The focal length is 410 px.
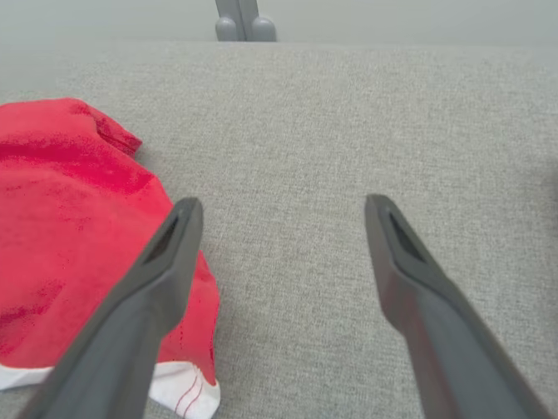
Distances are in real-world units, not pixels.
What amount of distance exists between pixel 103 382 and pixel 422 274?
6.0 centimetres

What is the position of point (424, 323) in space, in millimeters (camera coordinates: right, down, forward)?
(26, 20, 76)

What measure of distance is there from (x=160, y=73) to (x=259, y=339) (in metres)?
0.26

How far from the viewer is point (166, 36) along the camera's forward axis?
73.3cm

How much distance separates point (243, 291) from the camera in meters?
0.21

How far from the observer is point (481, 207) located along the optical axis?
22.9cm

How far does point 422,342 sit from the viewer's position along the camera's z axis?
0.08m

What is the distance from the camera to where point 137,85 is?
34.7 cm

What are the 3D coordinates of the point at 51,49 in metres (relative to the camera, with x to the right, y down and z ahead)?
(-0.246, -0.173, 0.421)

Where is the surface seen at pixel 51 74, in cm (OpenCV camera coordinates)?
(-22.0, -13.0, 37.8)

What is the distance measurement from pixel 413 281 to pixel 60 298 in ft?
0.51

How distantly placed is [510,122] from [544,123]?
21 millimetres

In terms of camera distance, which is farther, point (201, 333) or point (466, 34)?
point (466, 34)

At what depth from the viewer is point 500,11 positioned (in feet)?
1.83

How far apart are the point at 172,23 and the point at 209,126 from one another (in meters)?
0.52

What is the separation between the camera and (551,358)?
0.18 metres

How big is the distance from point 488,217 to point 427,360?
175 mm

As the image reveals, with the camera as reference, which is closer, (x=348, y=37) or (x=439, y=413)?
(x=439, y=413)

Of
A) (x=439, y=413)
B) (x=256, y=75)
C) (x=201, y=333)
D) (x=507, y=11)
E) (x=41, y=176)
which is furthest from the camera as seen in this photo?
(x=507, y=11)

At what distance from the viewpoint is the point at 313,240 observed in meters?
0.23

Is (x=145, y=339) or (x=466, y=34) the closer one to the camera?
(x=145, y=339)

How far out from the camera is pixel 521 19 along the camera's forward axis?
558 mm

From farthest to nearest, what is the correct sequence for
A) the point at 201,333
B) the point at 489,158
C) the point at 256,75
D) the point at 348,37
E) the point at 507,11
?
the point at 348,37 > the point at 507,11 > the point at 256,75 > the point at 489,158 > the point at 201,333
